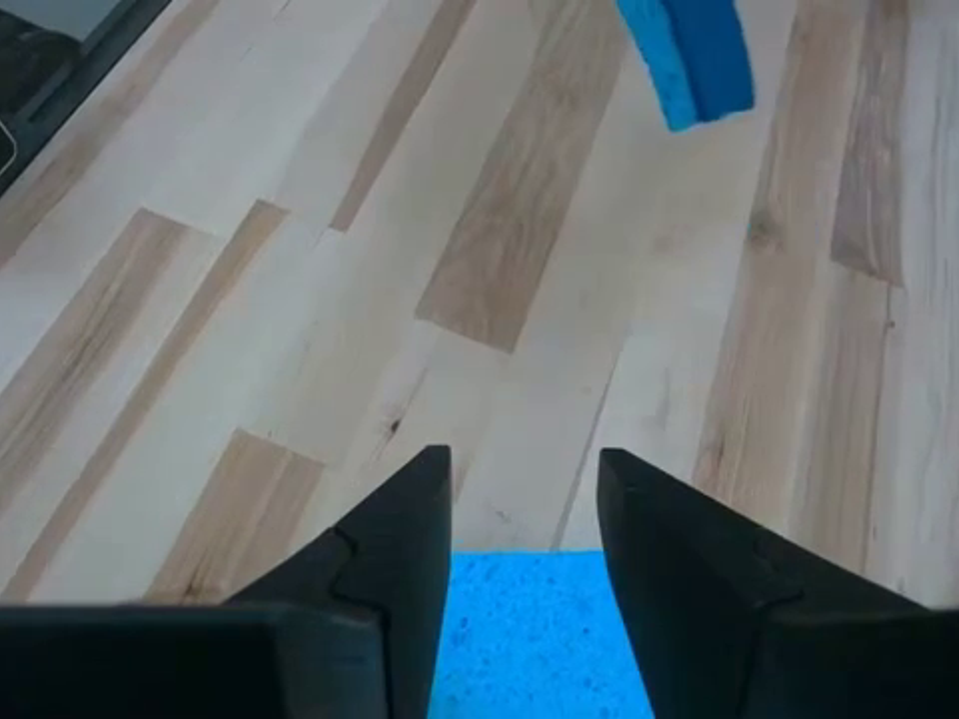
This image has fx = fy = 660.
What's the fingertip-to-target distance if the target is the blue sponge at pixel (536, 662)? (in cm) Approx. 14.0 centimeters.
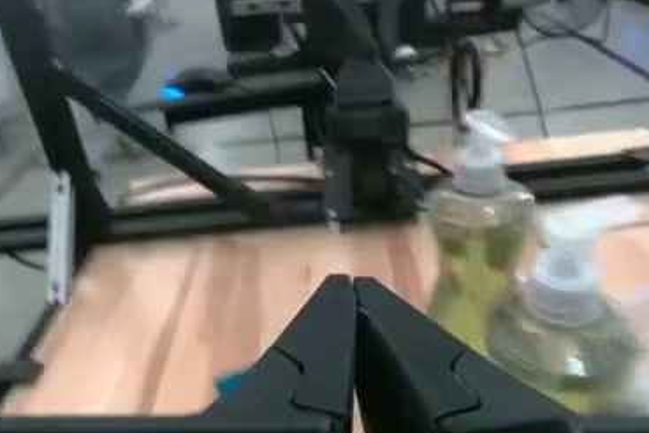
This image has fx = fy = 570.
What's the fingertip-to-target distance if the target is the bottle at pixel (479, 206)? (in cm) Approx. 23.8 centimeters.
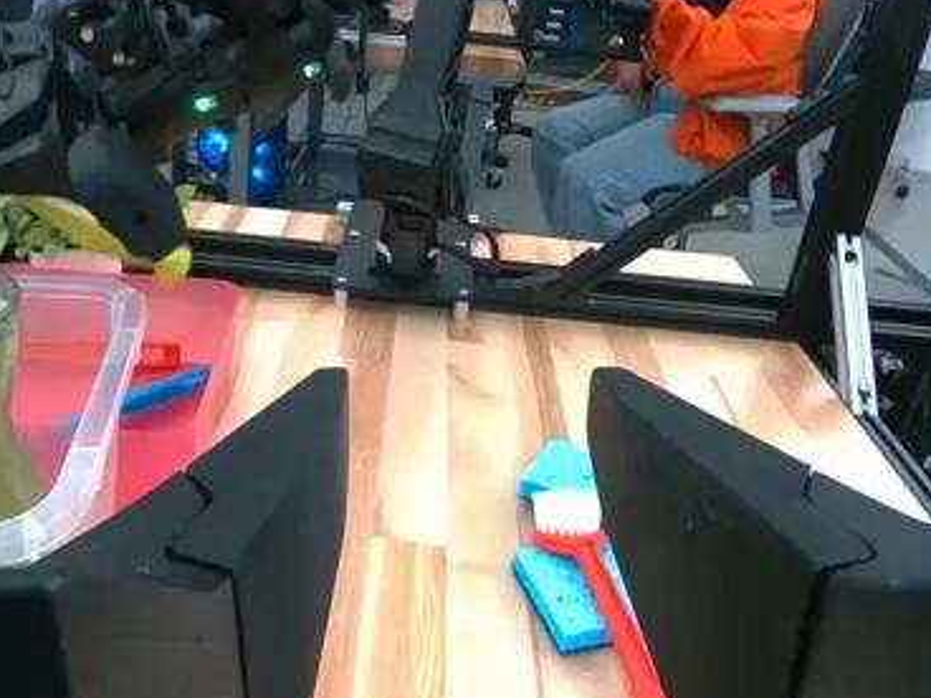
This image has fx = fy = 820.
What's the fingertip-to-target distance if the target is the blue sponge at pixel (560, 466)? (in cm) Approx. 38.7 centimeters.
